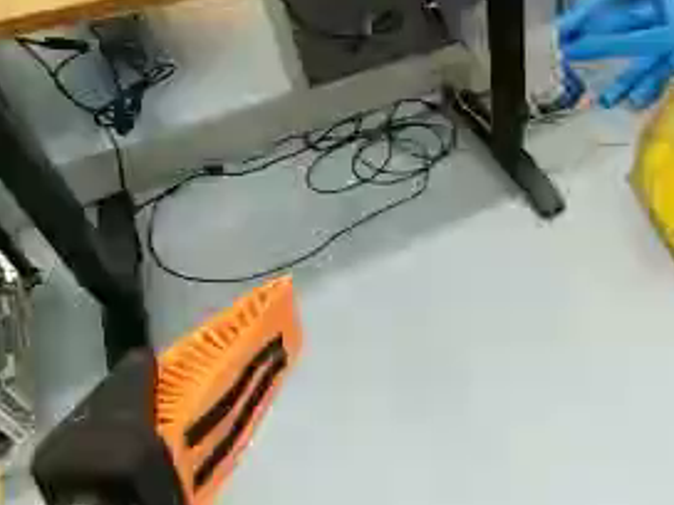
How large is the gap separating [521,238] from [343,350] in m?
0.447

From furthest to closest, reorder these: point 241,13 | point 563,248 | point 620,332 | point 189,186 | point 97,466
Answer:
point 189,186 > point 241,13 > point 563,248 > point 620,332 > point 97,466

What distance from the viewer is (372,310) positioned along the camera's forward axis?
4.188ft

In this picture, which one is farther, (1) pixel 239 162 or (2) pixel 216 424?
(1) pixel 239 162

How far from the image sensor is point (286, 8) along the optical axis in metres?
1.442

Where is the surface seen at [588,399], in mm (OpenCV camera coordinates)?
(438, 270, 1024)

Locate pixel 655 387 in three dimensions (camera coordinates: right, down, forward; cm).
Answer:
(56.2, 25.5, 100.2)

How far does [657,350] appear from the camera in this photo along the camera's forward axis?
1046 millimetres

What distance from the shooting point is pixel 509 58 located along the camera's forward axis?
125.4cm

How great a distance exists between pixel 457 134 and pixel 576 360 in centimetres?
75.8

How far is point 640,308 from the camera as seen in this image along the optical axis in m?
1.111

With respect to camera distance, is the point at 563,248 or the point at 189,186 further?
the point at 189,186

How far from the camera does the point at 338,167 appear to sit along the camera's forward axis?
1612 millimetres

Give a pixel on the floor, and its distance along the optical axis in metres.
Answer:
[511,483], 0.973 metres

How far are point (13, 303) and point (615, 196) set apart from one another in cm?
122.9

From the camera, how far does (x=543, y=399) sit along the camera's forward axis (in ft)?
3.442

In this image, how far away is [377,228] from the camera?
143.5 centimetres

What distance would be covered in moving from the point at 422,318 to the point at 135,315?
533mm
